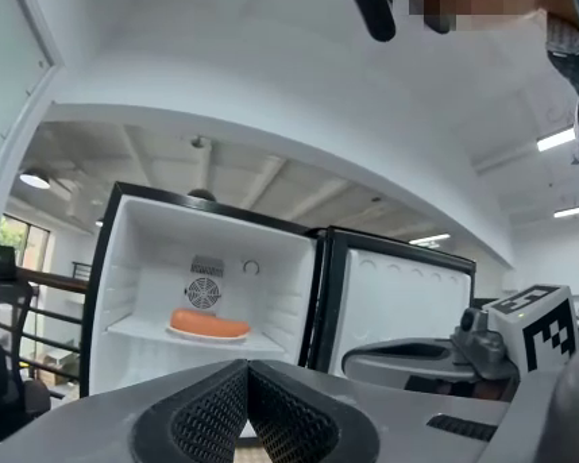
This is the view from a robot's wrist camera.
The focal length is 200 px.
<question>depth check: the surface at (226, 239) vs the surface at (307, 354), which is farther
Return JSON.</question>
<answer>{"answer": "surface at (226, 239)"}</answer>
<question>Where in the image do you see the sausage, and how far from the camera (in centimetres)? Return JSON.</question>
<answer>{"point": [207, 320], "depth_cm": 35.1}</answer>
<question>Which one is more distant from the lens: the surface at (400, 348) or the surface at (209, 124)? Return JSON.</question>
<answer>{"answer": "surface at (209, 124)"}</answer>
